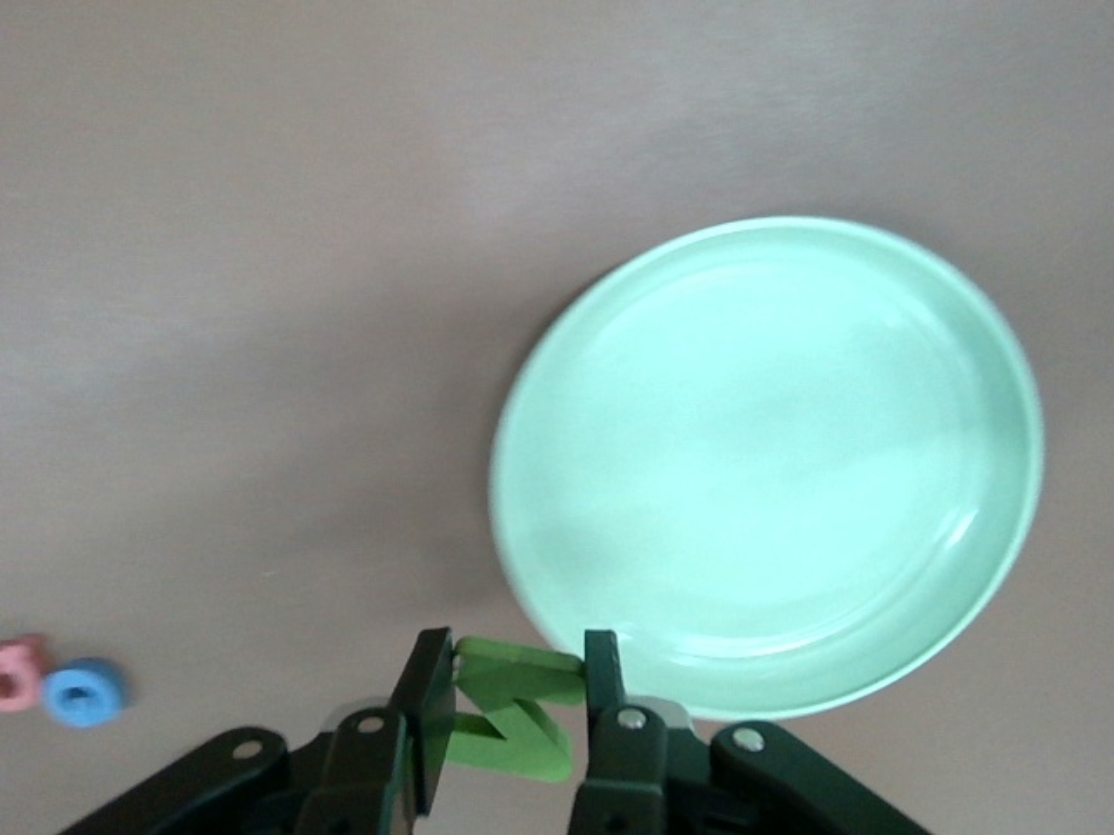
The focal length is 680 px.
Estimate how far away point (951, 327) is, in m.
0.237
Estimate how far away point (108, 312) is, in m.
0.259
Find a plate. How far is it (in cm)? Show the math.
Location: (768, 456)
Edges: (549, 332), (988, 597)
Apparent span = √((988 − 549)² + (597 − 332)²) = 513 px
Actual span ≈ 19.4 cm
Distance from the camera = focal length × actual span ÷ apparent span = 680 × 19.4 ÷ 513 = 25.7 cm
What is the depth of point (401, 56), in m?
0.231
